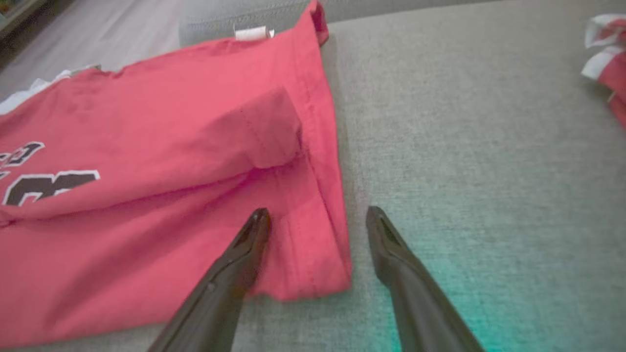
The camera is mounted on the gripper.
- how far away is the spot at 483,253 from the camera in this shot
Report lengths in mm.
- 89 millimeters
- Which one's further back, the garment @ 161,166 or the spot at 446,42?
- The spot at 446,42
- The spot at 291,214 is less than 50 millimeters from camera, true? True or false?
- False
- Is the spot at 368,142 less than 200 millimeters from the camera? True or false?
- True
- Find the real distance, not the image one, between the spot at 291,214 and the garment @ 161,166. Report lengths in mm.
- 63 millimeters
